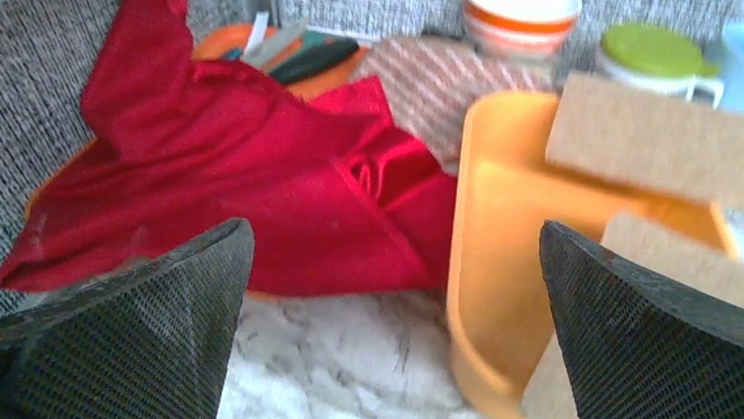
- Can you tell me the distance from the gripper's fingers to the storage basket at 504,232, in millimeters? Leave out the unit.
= 241
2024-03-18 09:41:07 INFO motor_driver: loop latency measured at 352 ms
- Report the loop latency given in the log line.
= The loop latency was 352 ms.
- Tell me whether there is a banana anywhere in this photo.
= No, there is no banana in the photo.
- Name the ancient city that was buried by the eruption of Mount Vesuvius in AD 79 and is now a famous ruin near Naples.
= Pompeii
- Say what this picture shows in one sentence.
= A gripper is held over a pale marbled surface with a rumpled red cloth, a yellow-orange bin, brown box-like pieces and some kitchen-style items.
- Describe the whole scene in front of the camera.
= Two dark gripper fingers reach in from the lower corners over a white, marbled surface. A crumpled red cloth lies on the left, and a yellow-orange container with brown, box-like pieces on and around it sits on the right. Behind them are a patterned item, some utensil-like objects, a white and orange bowl-like item and a cup with a green top, against a grey textured backdrop.
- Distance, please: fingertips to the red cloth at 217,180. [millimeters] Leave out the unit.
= 242
